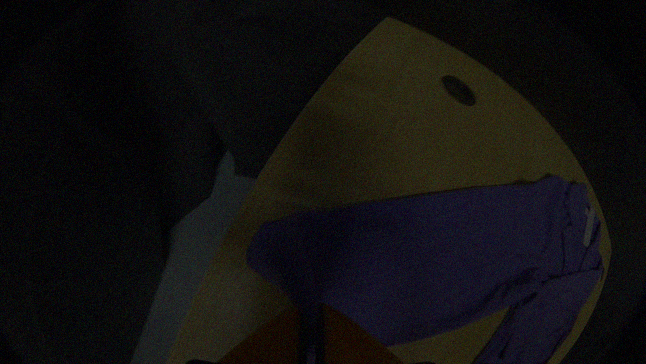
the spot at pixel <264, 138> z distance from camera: 24.2 inches.
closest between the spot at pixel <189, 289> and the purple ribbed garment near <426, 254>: The purple ribbed garment near <426, 254>.
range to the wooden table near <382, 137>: 7.4 inches.
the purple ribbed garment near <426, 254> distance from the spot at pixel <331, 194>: 3.7 inches.
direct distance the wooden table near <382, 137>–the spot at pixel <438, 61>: 7.0 inches.
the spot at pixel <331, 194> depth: 6.5 inches.
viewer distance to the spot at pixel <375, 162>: 7.1 inches.
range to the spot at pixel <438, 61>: 9.3 inches.
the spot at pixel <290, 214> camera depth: 6.1 inches.
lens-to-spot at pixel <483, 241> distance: 7.0 inches.
